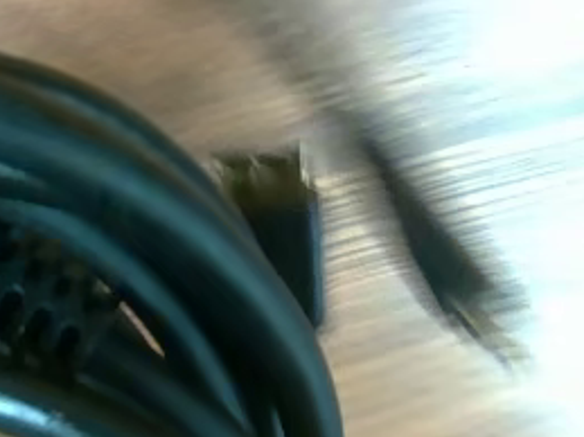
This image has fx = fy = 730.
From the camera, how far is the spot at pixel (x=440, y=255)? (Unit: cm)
19.3
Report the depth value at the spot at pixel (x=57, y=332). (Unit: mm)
72
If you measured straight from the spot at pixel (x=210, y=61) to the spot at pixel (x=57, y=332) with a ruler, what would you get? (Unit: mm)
95
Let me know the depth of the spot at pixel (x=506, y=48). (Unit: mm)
186
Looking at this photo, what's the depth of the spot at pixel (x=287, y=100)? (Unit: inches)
6.5
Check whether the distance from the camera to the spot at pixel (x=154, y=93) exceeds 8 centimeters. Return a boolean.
True
